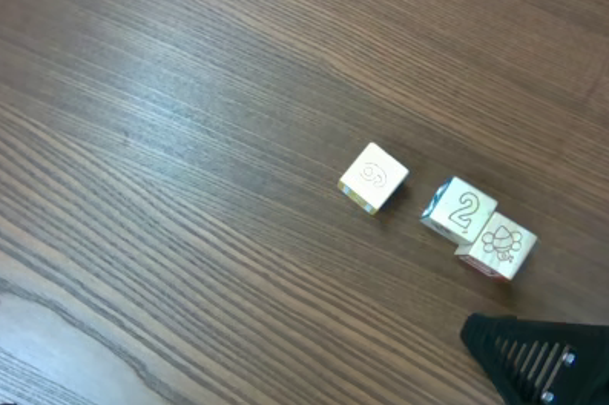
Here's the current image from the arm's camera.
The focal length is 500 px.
**Question:** For my lab report, what is the width of the plain cream cube near (x=494, y=255)?
[a] 1.1 in
[b] 0.5 in
[c] 4.6 in
[d] 2.3 in
**Answer:** [a]

